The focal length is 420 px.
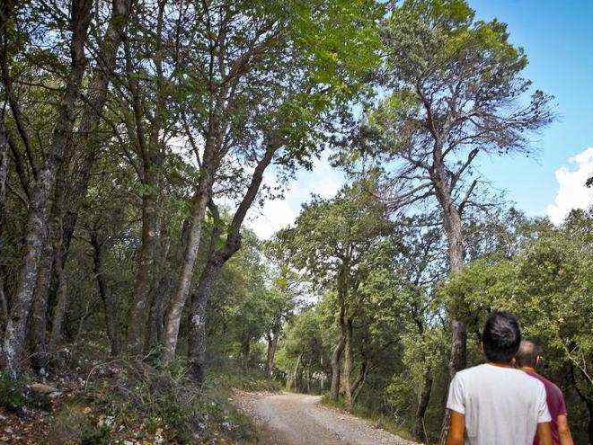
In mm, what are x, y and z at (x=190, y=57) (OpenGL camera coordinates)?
(-2138, 3299, -8420)

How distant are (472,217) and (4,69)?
1571cm

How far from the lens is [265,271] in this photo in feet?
114

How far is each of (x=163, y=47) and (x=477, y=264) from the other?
414 inches

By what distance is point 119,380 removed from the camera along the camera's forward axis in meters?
7.00

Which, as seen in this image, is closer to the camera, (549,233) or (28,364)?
(28,364)

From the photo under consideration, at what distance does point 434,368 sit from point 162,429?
1492 centimetres

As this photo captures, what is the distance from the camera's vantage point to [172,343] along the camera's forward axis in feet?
28.6

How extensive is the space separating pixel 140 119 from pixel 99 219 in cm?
837

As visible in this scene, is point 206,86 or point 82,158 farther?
point 82,158

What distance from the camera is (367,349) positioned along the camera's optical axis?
27.9 metres

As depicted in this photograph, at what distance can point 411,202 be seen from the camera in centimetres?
1572

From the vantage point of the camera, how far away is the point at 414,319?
19.6 meters

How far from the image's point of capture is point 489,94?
1418 centimetres

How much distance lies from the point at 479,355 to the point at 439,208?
1000cm

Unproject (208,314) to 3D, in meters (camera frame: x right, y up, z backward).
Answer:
(-6.32, -6.61, -30.26)

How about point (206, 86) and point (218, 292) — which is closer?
point (206, 86)

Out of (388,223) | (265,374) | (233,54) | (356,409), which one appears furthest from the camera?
(265,374)

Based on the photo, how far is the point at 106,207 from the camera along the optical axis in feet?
46.8

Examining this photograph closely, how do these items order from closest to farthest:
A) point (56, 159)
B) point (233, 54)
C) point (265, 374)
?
point (56, 159) < point (233, 54) < point (265, 374)

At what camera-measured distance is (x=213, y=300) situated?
27953 millimetres

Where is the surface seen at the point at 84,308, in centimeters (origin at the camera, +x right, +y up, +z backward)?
(-991, -403, -1952)

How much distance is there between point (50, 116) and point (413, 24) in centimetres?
1049
